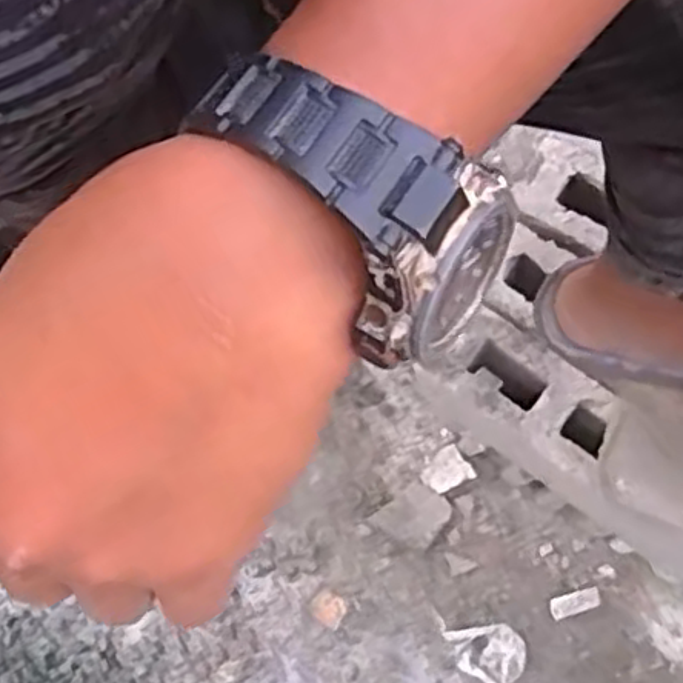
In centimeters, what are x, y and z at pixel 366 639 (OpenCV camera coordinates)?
(3.6, 40.2, 126.0)

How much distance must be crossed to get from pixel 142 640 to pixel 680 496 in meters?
0.816

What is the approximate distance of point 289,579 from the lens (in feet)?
4.226

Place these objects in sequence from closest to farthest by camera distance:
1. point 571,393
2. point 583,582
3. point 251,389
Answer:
1. point 251,389
2. point 571,393
3. point 583,582

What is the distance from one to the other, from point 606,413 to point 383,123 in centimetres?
77.4

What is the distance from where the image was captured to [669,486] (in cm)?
75.6

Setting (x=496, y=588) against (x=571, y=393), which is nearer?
(x=571, y=393)

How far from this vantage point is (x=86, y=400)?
0.672ft

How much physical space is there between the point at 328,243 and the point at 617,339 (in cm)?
48.7

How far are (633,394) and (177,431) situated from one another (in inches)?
24.79

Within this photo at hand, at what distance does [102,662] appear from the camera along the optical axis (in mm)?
1279

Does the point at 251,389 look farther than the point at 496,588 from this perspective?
No

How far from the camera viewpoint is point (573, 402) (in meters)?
0.924

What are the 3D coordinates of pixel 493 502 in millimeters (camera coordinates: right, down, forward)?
(207, 218, 1254)

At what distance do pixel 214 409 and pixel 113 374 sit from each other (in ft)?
0.074

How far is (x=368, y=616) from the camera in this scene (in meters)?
1.269

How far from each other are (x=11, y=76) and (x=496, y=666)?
3.639ft

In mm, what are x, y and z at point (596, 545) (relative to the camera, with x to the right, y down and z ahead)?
(340, 271, 1222)

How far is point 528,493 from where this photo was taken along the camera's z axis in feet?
4.082

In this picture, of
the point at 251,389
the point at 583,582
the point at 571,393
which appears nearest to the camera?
the point at 251,389

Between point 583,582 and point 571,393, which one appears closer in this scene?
point 571,393

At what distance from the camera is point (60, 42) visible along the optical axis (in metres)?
0.280

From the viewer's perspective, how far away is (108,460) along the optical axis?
8.24 inches
